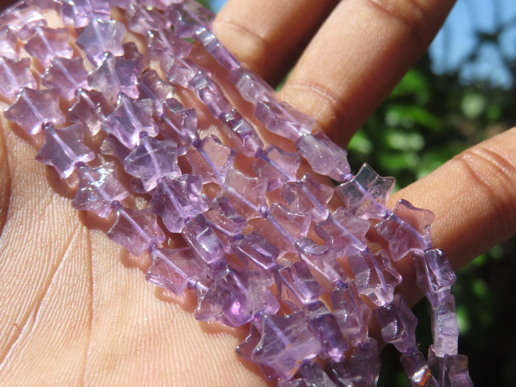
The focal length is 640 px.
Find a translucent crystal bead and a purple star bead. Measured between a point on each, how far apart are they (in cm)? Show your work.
Translucent crystal bead: pixel (35, 109), depth ≈ 11.6 cm
Purple star bead: pixel (285, 343), depth ≈ 9.8 cm
Offset across the image ≈ 5.9 cm
Depth offset = 11.6 - 9.8 = 1.8 cm
Distance = √(offset across the image² + depth offset²) = √(5.9² + 1.8²) = 6.2 cm
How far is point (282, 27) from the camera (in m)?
0.14
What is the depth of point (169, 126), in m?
0.12
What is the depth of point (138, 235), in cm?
11.0
